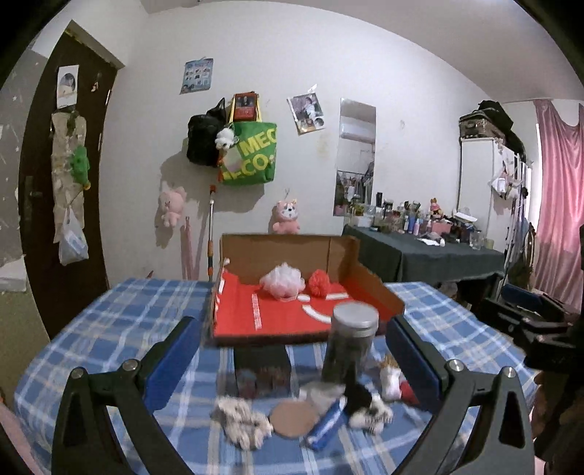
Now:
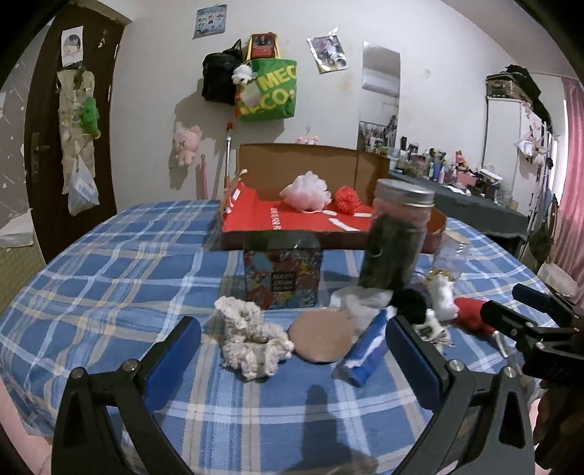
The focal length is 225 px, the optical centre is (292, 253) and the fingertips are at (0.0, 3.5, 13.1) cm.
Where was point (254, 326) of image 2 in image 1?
[245, 417]
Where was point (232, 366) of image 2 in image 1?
[233, 442]
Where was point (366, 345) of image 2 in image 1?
[323, 425]
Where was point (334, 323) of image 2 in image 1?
[301, 410]
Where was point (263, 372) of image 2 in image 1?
[254, 445]
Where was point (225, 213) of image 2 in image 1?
[214, 311]
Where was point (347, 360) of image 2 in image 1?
[309, 436]
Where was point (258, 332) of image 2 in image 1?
[248, 420]
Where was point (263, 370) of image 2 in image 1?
[254, 444]
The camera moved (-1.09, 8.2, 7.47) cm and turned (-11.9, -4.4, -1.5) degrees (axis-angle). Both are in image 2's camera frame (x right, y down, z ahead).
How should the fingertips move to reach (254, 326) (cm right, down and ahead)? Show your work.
In image 1: (245, 417)
Lens distortion: too large to triangulate
Depth by eye ≈ 16.7 cm
Right of the camera ≈ -3.0 cm
Down from the camera ≈ 5.7 cm
From the fingertips = (right, down, depth) - fingertips = (-3.0, 5.7, 16.7) - (0.0, 3.5, 13.1) = (-3.0, 2.2, 3.6) cm
Between the fingers? no
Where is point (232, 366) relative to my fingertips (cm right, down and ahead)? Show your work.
In image 1: (233, 442)
Lens distortion: too large to triangulate
Depth by eye ≈ 14.2 cm
Right of the camera ≈ -4.3 cm
Down from the camera ≈ 8.1 cm
From the fingertips = (right, down, depth) - fingertips = (-4.3, 8.1, 14.2) - (0.0, 3.5, 13.1) = (-4.3, 4.6, 1.1) cm
Between the fingers? no
